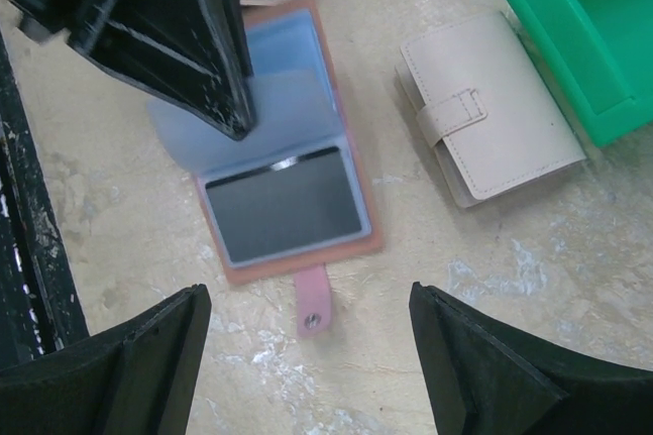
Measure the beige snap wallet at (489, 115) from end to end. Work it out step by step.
True span: about 10.2 cm
Edges: (446, 26), (522, 183)
Span in pixels = sqrt((522 - 446)^2 + (183 - 26)^2) = 174 px
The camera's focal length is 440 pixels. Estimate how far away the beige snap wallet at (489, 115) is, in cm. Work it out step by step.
Depth = focal length * true span / span in pixels = 440 * 10.2 / 174 = 25.8 cm
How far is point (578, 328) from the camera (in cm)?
24.6
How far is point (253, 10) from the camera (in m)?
0.30
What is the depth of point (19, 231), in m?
0.34
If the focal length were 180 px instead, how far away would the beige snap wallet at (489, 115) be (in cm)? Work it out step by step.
Depth = focal length * true span / span in pixels = 180 * 10.2 / 174 = 10.6 cm
